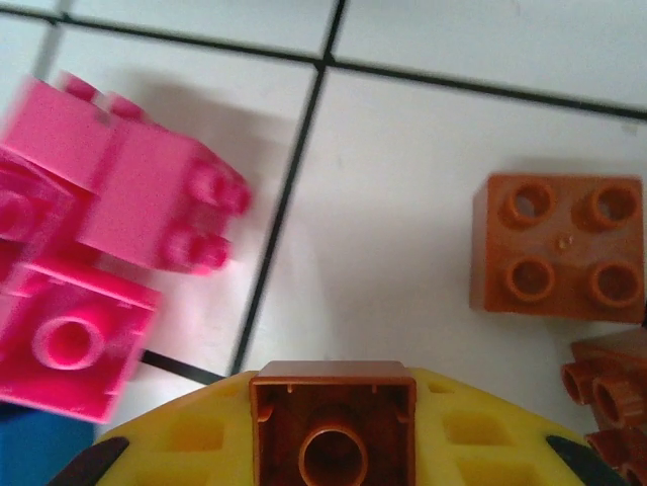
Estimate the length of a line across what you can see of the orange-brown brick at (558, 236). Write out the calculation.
Real span: about 3.0 cm
Endpoints: (556, 315), (561, 175)
Apparent span = sqrt((561 - 556)^2 + (315 - 175)^2) = 140 px
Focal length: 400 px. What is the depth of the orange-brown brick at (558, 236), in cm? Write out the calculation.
Depth = focal length * real span / apparent span = 400 * 3.0 / 140 = 8.6 cm
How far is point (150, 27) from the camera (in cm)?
13.4
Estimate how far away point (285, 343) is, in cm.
11.3
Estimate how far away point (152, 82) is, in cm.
13.1
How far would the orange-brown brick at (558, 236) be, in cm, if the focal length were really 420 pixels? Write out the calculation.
Depth = focal length * real span / apparent span = 420 * 3.0 / 140 = 9.0 cm
